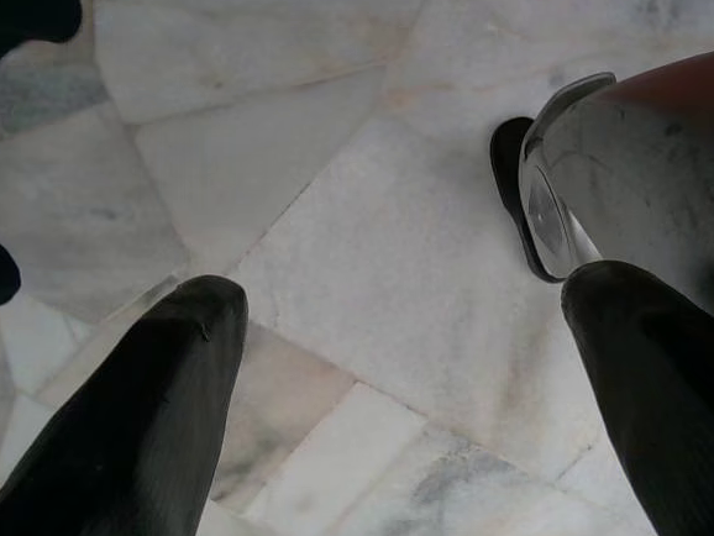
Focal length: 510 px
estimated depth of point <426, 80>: 56.7 cm
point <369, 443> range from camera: 69.0 cm
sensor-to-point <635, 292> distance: 8.1 cm
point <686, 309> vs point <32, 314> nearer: point <686, 309>
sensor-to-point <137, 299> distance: 69.6 cm
